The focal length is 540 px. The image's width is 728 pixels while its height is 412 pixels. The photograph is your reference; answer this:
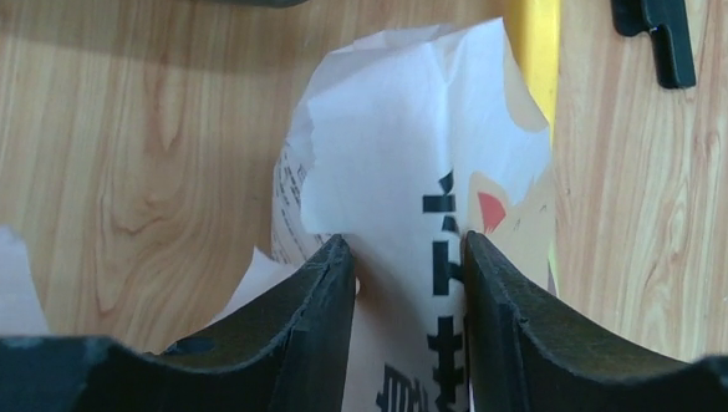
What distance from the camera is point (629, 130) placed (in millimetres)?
294

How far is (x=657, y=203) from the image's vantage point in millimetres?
295

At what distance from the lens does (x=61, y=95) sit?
27.1 centimetres

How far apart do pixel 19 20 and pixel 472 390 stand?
0.899 feet

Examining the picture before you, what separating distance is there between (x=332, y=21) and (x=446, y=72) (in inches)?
7.06

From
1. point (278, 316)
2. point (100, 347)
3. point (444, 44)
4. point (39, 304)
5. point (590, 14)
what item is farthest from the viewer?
point (590, 14)

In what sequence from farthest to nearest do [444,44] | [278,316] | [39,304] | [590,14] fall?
[590,14] > [39,304] > [444,44] > [278,316]

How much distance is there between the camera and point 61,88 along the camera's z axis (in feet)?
0.89

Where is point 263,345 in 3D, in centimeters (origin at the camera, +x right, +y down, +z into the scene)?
(-1.4, 1.9, 7.6)

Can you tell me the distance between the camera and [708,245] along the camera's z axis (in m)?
0.30

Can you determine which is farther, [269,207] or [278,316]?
[269,207]

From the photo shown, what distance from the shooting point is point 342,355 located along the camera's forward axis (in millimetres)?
116

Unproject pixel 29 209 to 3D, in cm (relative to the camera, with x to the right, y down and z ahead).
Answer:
(-15.8, 0.1, 27.0)

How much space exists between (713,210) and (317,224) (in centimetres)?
26.9

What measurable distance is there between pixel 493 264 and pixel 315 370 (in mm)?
51

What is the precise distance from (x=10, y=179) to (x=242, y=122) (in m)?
0.11

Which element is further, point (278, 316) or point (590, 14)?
point (590, 14)

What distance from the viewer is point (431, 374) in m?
0.12

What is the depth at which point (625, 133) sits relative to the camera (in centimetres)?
29.4

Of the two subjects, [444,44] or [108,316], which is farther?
[108,316]

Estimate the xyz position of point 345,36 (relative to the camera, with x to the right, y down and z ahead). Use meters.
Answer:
(-0.009, -0.089, 0.281)

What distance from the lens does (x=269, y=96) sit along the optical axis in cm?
27.8

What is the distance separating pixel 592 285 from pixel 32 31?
316 millimetres
